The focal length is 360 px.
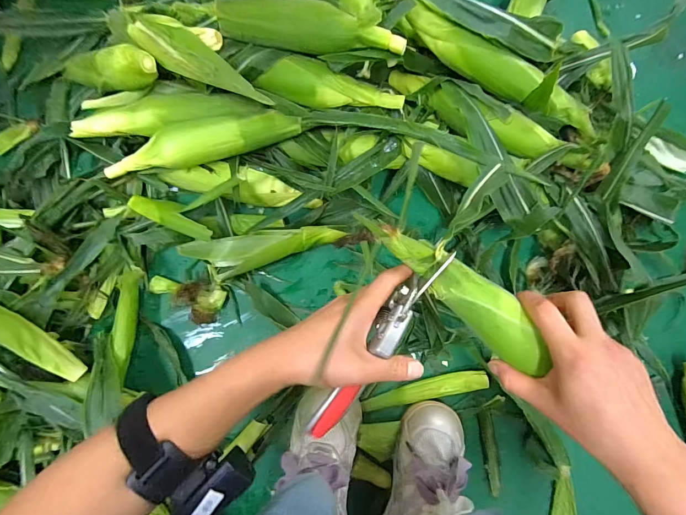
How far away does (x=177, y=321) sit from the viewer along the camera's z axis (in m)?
0.552

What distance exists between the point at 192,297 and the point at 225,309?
0.177 ft

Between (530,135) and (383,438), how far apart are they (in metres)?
0.448

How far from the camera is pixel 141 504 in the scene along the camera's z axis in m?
0.259

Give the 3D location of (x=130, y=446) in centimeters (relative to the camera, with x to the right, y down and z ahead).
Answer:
(-14.8, 13.2, 25.9)

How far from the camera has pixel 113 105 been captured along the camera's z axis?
20.52 inches

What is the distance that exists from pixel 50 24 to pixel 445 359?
2.617 feet

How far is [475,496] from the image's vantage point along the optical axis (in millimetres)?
503

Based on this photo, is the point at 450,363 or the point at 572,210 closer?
the point at 572,210

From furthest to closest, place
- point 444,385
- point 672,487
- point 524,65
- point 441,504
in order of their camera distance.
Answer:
point 444,385 > point 524,65 > point 441,504 > point 672,487

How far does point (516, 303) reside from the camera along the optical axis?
0.978 feet

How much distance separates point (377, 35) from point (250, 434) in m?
0.549

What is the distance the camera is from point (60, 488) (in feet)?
0.796

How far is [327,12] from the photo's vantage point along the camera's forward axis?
425mm

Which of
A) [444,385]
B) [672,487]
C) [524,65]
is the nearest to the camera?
[672,487]

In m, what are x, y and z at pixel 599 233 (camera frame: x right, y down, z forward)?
(0.334, -0.031, 0.450)

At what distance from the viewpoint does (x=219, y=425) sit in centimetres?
27.6

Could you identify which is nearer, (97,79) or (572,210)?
(572,210)

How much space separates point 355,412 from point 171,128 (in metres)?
0.452

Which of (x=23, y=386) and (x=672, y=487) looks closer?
(x=672, y=487)

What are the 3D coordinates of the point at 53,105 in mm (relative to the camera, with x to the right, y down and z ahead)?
(-463, -244, 591)

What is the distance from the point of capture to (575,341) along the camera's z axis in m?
0.266

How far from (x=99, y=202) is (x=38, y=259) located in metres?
0.105
